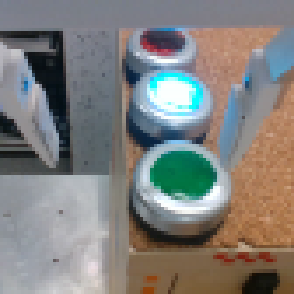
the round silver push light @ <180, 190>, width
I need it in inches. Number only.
2.5
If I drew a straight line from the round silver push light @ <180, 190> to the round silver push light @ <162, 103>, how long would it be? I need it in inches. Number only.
3.1
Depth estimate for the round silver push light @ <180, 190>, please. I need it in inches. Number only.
9.4
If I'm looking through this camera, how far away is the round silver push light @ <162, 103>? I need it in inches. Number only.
11.3
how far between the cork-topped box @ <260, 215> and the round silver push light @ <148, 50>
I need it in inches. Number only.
6.9
